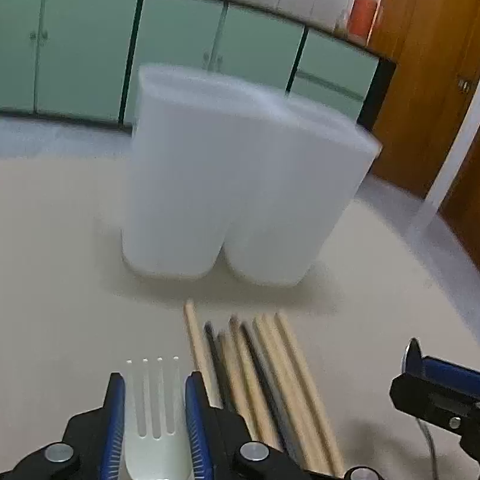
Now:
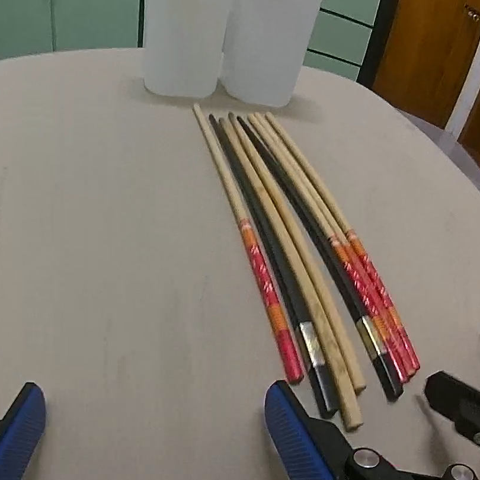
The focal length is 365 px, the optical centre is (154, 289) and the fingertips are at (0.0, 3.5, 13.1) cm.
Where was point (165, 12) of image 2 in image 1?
[165, 160]
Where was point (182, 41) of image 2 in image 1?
[183, 206]
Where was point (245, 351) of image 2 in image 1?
out of view
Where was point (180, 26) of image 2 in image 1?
[183, 184]
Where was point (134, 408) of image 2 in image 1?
out of view
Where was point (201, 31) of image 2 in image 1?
[212, 194]
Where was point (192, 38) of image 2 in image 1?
[198, 202]
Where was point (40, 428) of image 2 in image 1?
out of view
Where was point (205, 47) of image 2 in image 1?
[213, 214]
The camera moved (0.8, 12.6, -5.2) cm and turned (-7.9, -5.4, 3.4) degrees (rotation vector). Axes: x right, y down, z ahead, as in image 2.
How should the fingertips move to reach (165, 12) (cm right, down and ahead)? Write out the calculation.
In image 1: (165, 160)
Lens distortion: too large to triangulate
Depth by eye ≈ 22.5 cm
Right of the camera ≈ 0.9 cm
Down from the camera ≈ -21.7 cm
Offset = (right, down, depth) - fingertips = (0.9, -21.7, 22.5) - (0.0, 3.5, 13.1) = (0.9, -25.2, 9.4) cm
Between the fingers? no
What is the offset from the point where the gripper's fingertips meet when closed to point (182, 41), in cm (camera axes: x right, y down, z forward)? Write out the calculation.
In image 1: (183, 206)
Lens distortion: too large to triangulate
Depth by eye ≈ 24.6 cm
Right of the camera ≈ 2.3 cm
Down from the camera ≈ -20.1 cm
Offset = (right, down, depth) - fingertips = (2.3, -20.1, 24.6) - (0.0, 3.5, 13.1) = (2.3, -23.6, 11.5) cm
Between the fingers? no
